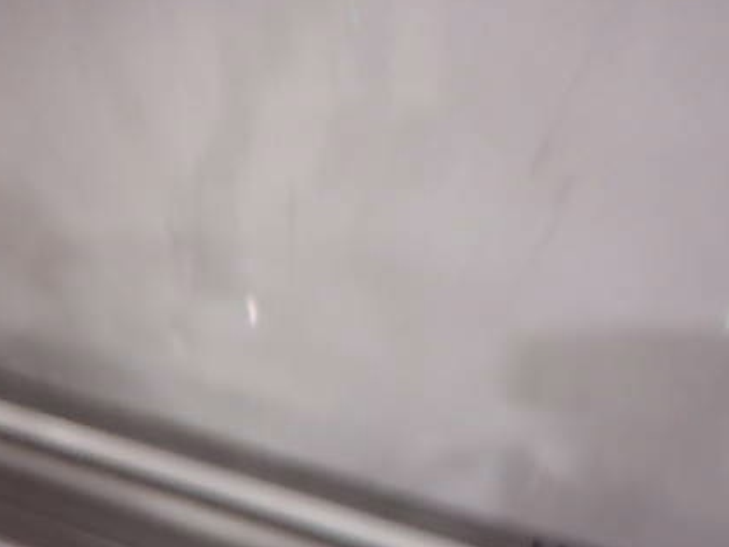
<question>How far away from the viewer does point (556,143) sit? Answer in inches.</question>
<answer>I'd say 10 inches.</answer>
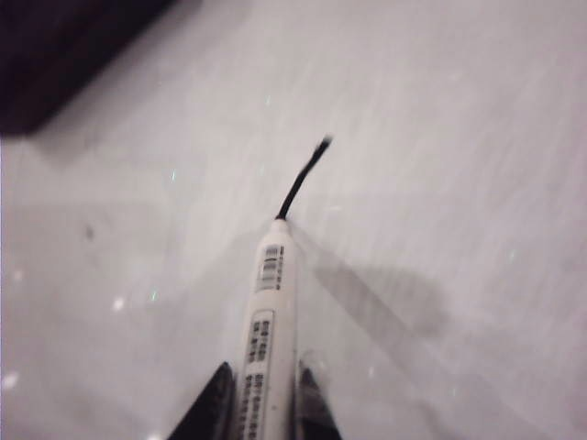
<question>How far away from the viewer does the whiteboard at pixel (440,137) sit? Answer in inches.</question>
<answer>I'd say 6 inches.</answer>
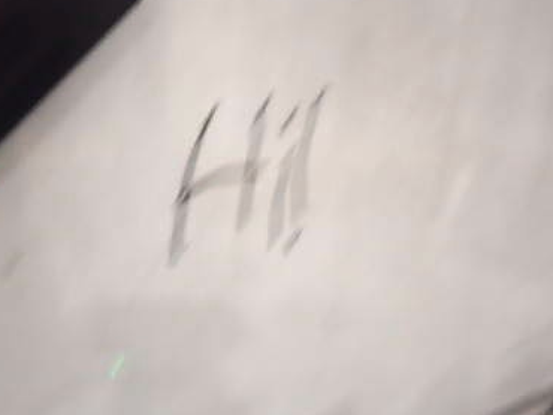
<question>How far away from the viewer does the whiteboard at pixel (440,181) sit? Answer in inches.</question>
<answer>I'd say 20 inches.</answer>
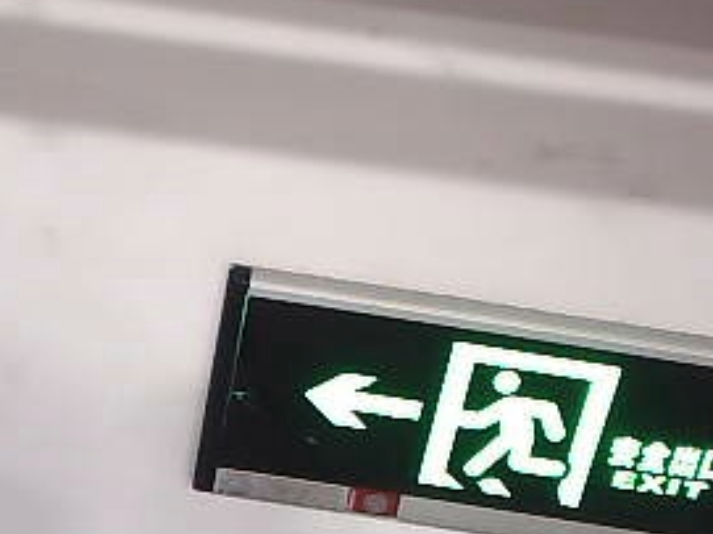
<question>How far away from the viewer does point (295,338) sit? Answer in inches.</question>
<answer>I'd say 29 inches.</answer>
